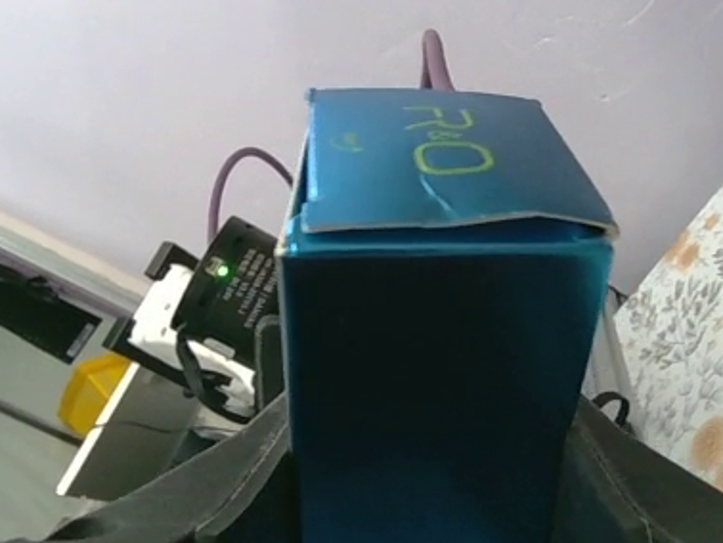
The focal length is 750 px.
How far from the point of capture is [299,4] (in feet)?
2.413

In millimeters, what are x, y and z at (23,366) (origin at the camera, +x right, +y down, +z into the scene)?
(-1437, 408, 3364)

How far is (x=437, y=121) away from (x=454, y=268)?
0.038 metres

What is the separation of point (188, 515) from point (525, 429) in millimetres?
47

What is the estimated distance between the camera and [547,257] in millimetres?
87

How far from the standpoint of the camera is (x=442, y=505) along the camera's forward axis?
4.31 inches

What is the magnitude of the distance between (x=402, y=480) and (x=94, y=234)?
86.0 cm

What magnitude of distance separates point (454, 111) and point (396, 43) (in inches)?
25.33

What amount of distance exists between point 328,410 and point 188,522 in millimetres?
27

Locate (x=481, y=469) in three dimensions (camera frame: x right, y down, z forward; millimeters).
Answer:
(17, 28, 106)

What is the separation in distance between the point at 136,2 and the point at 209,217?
22.5 centimetres

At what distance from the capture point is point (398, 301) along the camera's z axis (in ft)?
0.295

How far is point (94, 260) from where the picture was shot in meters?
0.917

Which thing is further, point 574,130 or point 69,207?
point 69,207

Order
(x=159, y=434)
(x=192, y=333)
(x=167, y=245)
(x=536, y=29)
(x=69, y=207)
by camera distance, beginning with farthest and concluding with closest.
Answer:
1. (x=159, y=434)
2. (x=69, y=207)
3. (x=536, y=29)
4. (x=167, y=245)
5. (x=192, y=333)

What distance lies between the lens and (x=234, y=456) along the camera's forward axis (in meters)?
0.098

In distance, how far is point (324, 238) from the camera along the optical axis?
0.284ft

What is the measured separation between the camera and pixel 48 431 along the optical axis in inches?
127.64

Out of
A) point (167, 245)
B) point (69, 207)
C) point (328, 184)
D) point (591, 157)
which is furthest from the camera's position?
point (69, 207)

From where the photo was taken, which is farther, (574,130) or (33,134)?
(33,134)

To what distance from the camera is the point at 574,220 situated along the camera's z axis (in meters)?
0.088

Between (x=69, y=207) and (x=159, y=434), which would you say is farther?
(x=159, y=434)

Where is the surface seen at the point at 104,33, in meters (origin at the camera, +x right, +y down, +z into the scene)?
(-0.256, -0.239, 0.787)
